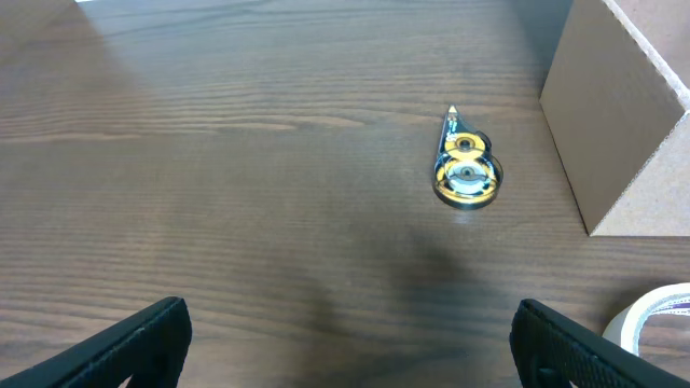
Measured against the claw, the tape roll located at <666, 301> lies right.
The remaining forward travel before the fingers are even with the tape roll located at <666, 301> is 6 centimetres.
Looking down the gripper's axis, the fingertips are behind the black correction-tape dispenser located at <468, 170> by 16 centimetres.
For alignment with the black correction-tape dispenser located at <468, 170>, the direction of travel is right.
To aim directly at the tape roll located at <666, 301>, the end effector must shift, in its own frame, down.
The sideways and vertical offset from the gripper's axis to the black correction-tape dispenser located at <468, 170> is 9 centimetres right and 2 centimetres down.
